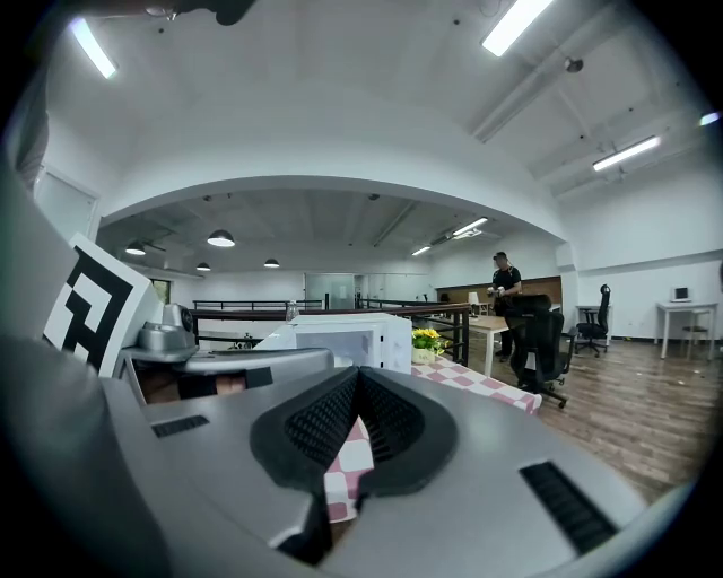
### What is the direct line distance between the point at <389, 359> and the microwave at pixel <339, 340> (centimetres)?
32 centimetres.

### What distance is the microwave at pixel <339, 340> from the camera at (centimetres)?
84 centimetres.

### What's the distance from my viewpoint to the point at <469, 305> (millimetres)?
1581 millimetres.

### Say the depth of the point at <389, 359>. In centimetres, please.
59 centimetres.

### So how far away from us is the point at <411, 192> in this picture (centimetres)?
160 centimetres.

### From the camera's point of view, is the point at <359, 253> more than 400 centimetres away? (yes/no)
Yes.

